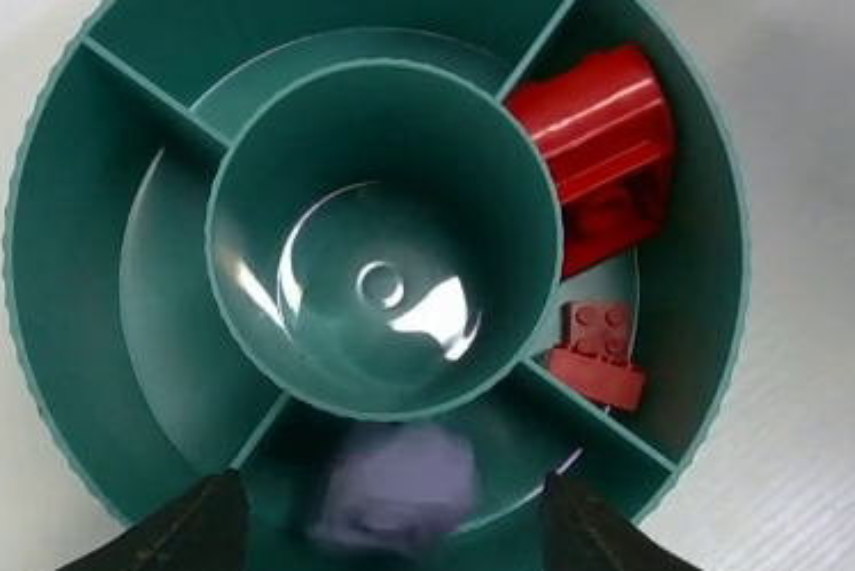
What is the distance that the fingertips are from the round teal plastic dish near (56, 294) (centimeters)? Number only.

10

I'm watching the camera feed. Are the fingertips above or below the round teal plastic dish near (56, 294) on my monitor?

Below

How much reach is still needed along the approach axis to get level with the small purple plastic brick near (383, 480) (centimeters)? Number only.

3

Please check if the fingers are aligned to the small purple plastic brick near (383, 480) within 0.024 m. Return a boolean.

False

